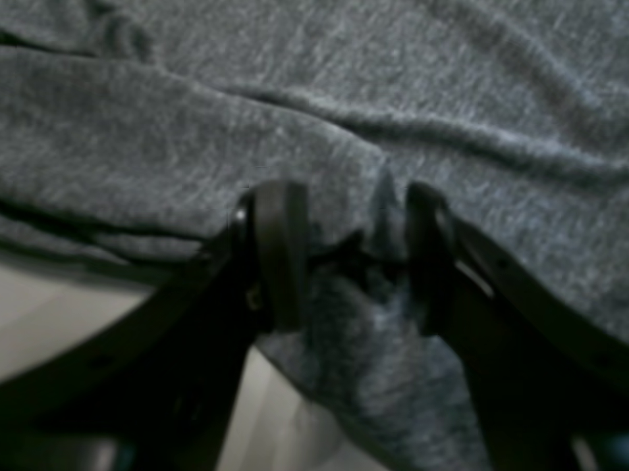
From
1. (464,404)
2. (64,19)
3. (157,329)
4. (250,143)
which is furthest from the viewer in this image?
(64,19)

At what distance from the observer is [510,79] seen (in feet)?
0.466

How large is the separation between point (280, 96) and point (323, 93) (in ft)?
0.059

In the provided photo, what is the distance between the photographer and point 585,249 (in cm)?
12.2

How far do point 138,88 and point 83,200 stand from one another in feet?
0.152

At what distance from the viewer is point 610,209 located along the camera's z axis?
12.3cm

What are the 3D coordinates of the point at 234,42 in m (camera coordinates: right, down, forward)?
(-0.036, -0.090, 0.174)

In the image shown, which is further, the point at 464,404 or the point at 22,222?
the point at 22,222

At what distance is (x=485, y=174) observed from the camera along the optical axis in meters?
0.136

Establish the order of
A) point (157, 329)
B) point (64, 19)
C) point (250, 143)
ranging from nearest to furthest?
1. point (157, 329)
2. point (250, 143)
3. point (64, 19)

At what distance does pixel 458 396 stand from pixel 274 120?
0.109 meters

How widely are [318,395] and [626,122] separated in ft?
0.501

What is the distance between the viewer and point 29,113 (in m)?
0.163

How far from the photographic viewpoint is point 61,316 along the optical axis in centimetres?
15.8

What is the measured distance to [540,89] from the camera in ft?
0.455

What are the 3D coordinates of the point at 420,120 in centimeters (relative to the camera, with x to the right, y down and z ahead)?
(4.3, -4.6, 14.1)

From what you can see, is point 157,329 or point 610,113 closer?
point 157,329

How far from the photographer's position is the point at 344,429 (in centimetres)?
12.1

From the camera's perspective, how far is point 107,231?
140 mm

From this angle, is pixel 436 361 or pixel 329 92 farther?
pixel 329 92

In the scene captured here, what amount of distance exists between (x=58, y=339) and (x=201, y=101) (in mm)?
110

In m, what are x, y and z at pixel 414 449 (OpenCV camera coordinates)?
(0.029, 0.062, 0.101)
